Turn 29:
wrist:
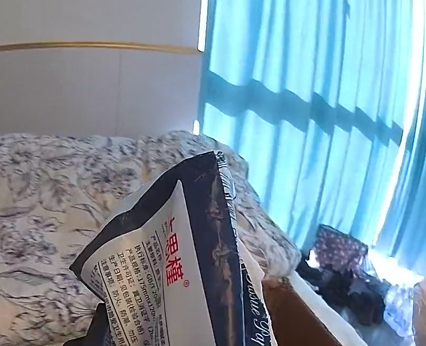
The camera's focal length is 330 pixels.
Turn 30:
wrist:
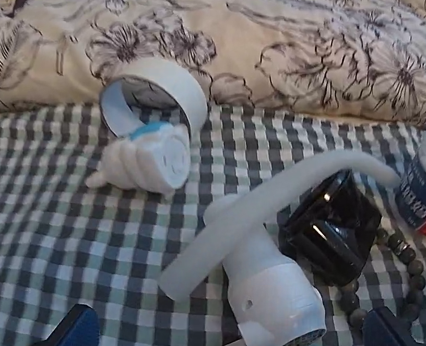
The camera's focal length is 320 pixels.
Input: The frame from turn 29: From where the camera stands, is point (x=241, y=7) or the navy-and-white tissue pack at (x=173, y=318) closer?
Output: Pretty sure it's the navy-and-white tissue pack at (x=173, y=318).
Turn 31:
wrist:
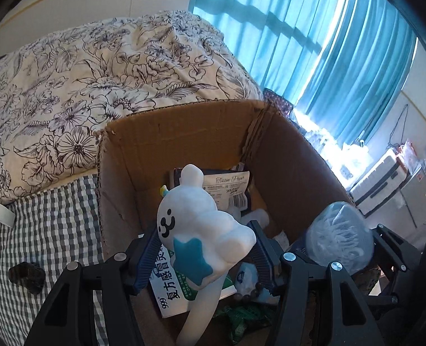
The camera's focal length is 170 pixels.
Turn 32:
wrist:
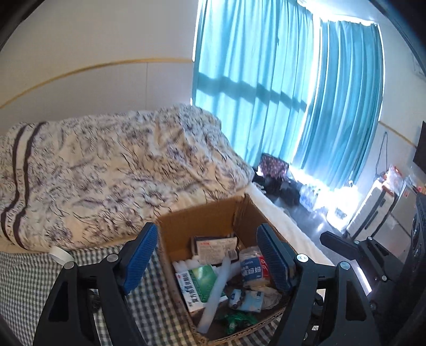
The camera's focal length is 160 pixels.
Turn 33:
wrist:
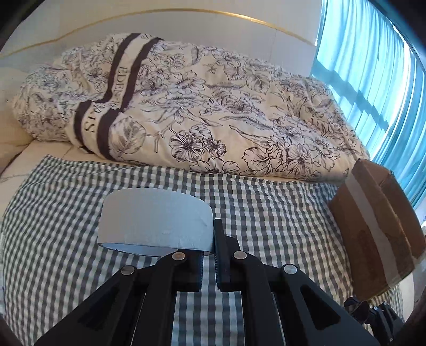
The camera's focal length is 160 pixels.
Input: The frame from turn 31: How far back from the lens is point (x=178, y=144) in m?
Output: The depth is 0.22 m.
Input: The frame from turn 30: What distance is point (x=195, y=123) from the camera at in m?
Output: About 0.23 m.
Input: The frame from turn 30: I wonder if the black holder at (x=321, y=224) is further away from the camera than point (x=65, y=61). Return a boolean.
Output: false
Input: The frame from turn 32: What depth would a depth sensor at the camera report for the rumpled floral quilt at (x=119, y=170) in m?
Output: It's about 0.52 m away.
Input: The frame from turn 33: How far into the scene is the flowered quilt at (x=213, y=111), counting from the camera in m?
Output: Around 0.40 m.
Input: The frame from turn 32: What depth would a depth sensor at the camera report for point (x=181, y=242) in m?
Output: 0.40 m, roughly.
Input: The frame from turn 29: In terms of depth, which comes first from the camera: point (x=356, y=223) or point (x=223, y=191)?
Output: Point (x=223, y=191), it seems.
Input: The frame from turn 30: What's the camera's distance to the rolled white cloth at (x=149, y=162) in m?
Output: Around 0.19 m.
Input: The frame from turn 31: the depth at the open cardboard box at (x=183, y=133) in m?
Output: Maybe 0.21 m.
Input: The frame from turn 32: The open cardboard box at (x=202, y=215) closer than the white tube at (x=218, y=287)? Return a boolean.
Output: false
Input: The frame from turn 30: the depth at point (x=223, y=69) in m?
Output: That's 0.27 m.
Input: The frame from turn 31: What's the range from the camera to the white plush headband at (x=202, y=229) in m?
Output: I'd estimate 0.08 m.
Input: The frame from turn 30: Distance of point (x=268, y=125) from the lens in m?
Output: That's 0.28 m.
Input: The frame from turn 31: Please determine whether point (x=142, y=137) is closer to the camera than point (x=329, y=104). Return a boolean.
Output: true
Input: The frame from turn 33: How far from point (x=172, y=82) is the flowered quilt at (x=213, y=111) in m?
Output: It's about 0.22 m.
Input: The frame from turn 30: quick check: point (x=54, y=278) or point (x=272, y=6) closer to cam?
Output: Going with point (x=54, y=278).
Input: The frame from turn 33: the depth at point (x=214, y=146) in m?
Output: That's 0.33 m.
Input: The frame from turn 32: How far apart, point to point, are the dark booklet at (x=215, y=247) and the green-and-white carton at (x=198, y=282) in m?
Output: Just about 0.10 m.
